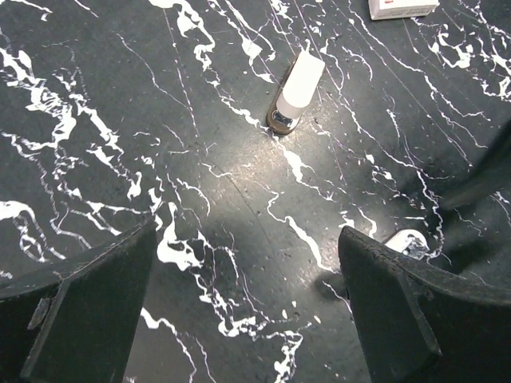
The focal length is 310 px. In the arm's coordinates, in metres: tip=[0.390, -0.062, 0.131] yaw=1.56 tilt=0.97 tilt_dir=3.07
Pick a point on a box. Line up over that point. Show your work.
Box: at (387, 12)
Where the gripper would land: (234, 228)
Gap right in the image ~ 0.132 m
Gap up in the image ~ 0.192 m
Image right, in the arm's axes = (cos(yaw), sin(yaw)) = (cos(1.56), sin(1.56)) = (0.011, 1.000)
Image up, in the arm's axes = (-sin(yaw), cos(yaw)) = (-1.000, 0.011)
Move = gap right * image right + gap up * image up = 0.132 * (0.011, 1.000) + 0.192 * (-1.000, 0.011) = (-0.191, 0.134) m
Target = tip + move = (0.390, -0.062) + (-0.191, 0.134) = (0.199, 0.072) m
Length of the move = sqrt((-0.191)**2 + 0.134**2) = 0.233 m
Lined up to begin with (within 0.02 m)? 0.233 >= 0.02, so no
